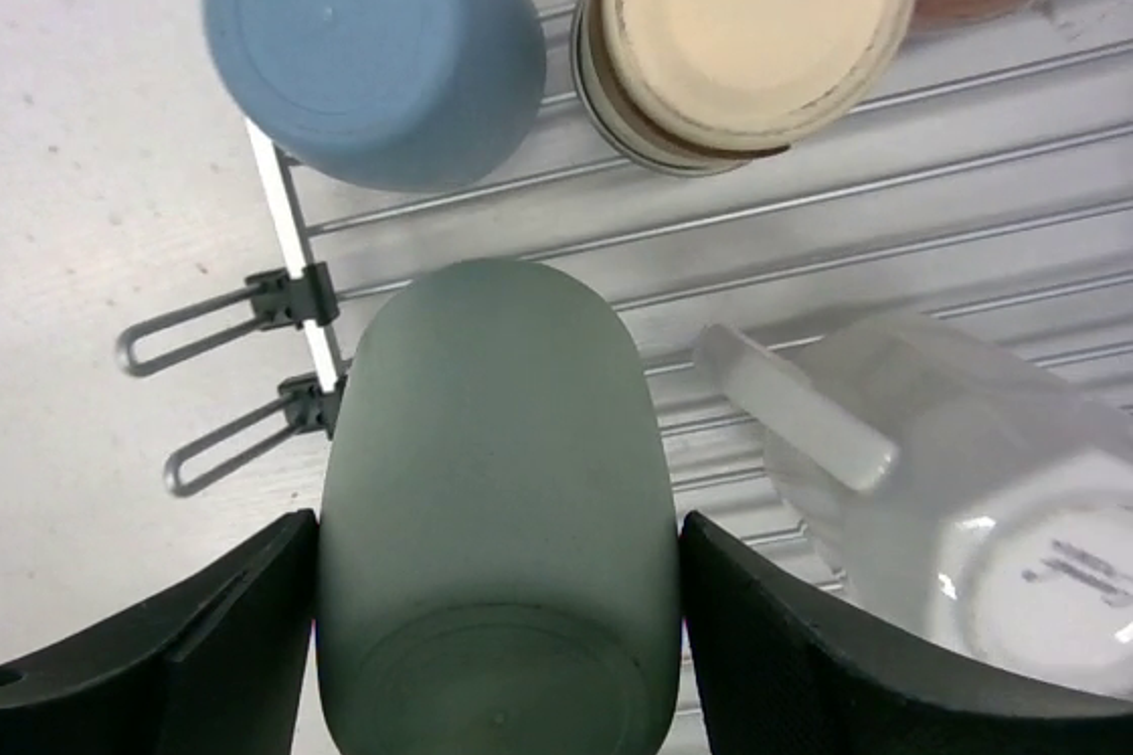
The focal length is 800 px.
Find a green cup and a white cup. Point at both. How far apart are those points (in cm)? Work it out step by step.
Green cup: pixel (496, 575), depth ~ 10.8 cm
White cup: pixel (972, 515), depth ~ 16.8 cm
Offset in the image plane ~ 10.1 cm
Depth offset = 16.8 - 10.8 = 6.0 cm
Straight-line distance = sqrt(offset in the image plane**2 + depth offset**2) = sqrt(10.1**2 + 6.0**2) = 11.7 cm
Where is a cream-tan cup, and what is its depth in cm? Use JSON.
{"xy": [749, 19], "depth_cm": 16.6}
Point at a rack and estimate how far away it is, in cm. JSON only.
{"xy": [972, 211], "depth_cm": 29.6}
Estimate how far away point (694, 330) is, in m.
0.32
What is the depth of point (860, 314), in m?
0.31
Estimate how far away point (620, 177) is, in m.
0.30
